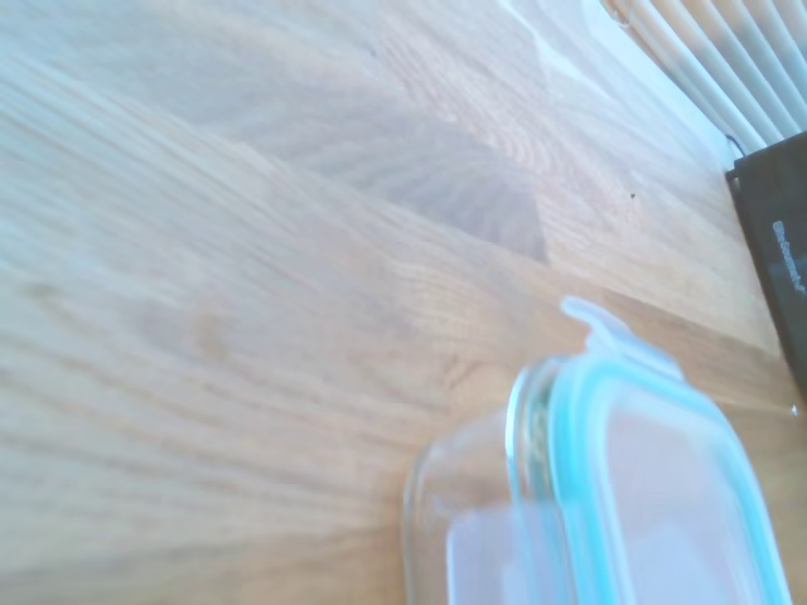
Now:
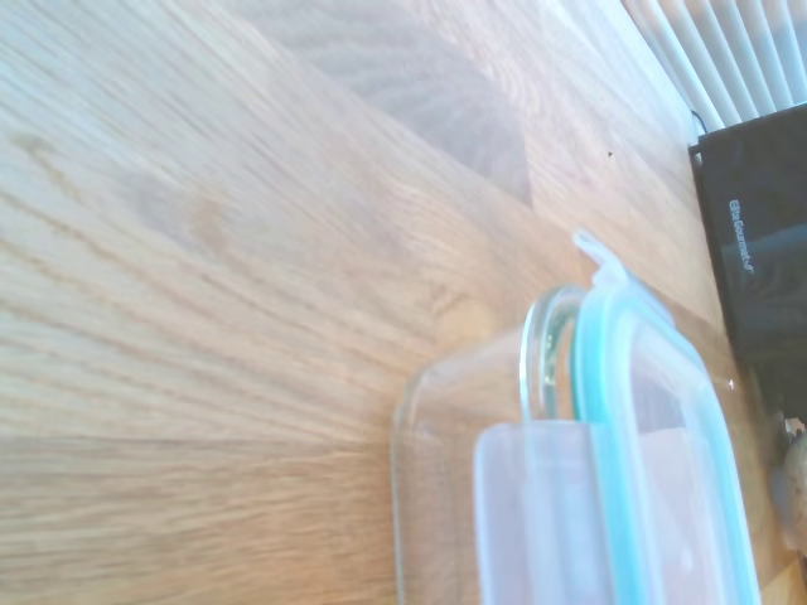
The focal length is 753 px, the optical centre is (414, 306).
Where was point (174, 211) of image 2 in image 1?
[176, 330]
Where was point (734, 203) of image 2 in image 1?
[778, 224]
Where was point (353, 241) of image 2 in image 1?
[357, 328]
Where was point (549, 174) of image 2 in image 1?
[565, 228]
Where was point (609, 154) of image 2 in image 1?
[632, 196]
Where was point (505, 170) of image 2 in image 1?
[516, 232]
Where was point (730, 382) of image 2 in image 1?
[793, 408]
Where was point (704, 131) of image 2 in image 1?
[741, 154]
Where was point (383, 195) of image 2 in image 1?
[387, 279]
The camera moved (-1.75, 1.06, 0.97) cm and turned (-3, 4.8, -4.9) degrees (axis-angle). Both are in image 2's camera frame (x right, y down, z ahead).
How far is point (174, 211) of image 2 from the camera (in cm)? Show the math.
In image 1: (176, 330)
Lens distortion: small
With the camera's turn undone = (176, 330) rotated by (3, -4.8, 4.9) degrees = (105, 267)
Disparity in x = 105 − 174 = -69 px
Pixels from centre = 105 − 414 = -309 px
Depth = (focal length × move right − pixels from centre × move ahead) ÷ disparity = (753 × (-1.75) − (-309) × 0.97) ÷ (-69) = (-1317.75 − (-299.73)) ÷ (-69) = -1018.02 ÷ (-69) = 14.8 cm
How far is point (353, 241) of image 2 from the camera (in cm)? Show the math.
In image 1: (357, 328)
Lens distortion: small
With the camera's turn undone = (357, 328) rotated by (3, -4.8, 4.9) degrees = (293, 281)
Disparity in x = 293 − 353 = -60 px
Pixels from centre = 293 − 414 = -121 px
Depth = (focal length × move right − pixels from centre × move ahead) ÷ disparity = (753 × (-1.75) − (-121) × 0.97) ÷ (-60) = (-1317.75 − (-117.37)) ÷ (-60) = -1200.38 ÷ (-60) = 20.0 cm
